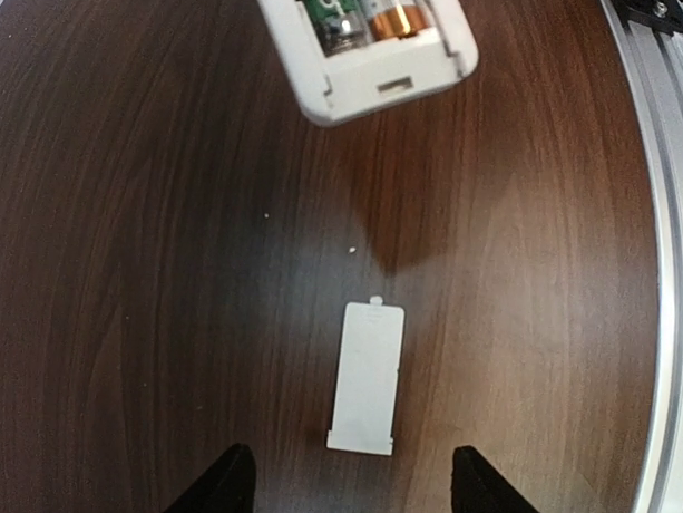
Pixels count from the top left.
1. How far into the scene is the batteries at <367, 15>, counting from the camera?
roughly 2.3 inches
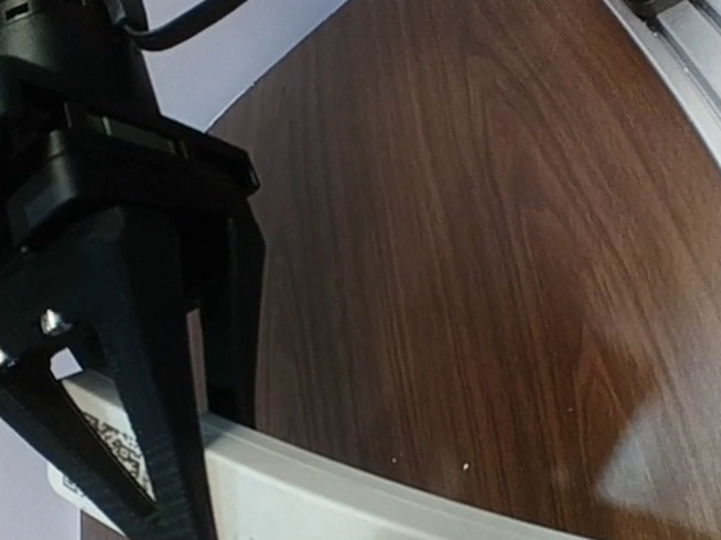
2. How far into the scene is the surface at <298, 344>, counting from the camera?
roughly 13.0 inches
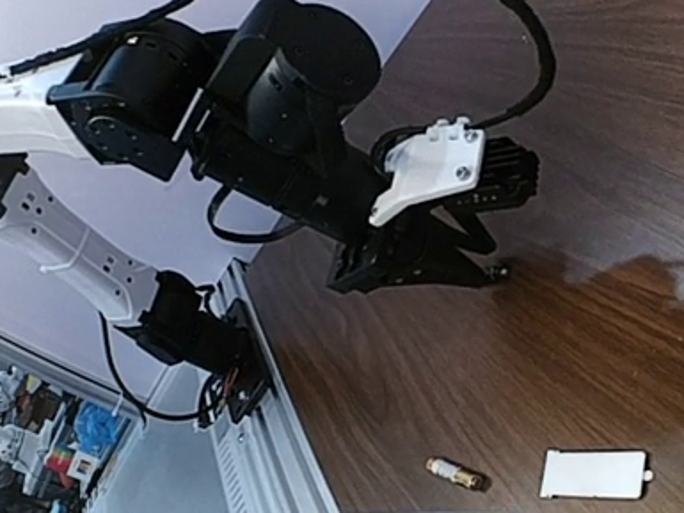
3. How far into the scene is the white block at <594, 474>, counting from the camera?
roughly 10.9 inches
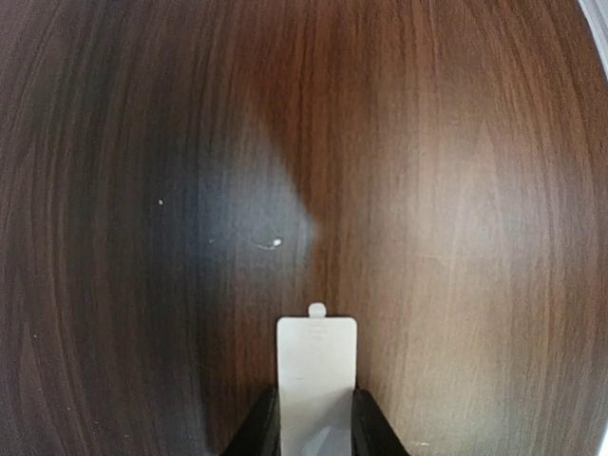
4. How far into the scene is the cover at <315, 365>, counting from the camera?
roughly 3.7 inches
